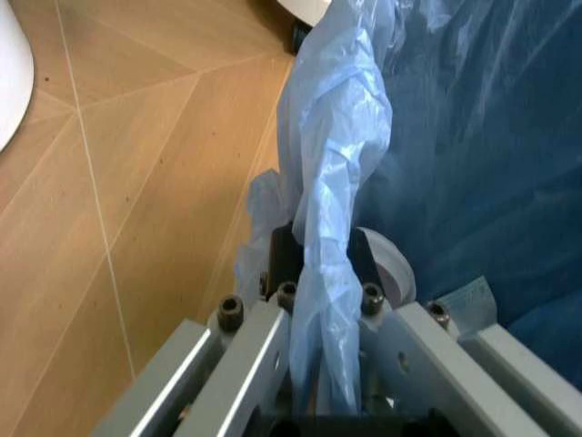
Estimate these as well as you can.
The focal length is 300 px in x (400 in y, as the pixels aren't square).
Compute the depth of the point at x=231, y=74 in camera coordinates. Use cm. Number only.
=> 54.0
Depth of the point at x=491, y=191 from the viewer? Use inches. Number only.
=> 7.9
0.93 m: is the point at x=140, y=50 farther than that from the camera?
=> No
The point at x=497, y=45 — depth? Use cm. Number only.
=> 16.4
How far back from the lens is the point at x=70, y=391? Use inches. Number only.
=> 13.4
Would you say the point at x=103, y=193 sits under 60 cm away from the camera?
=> Yes
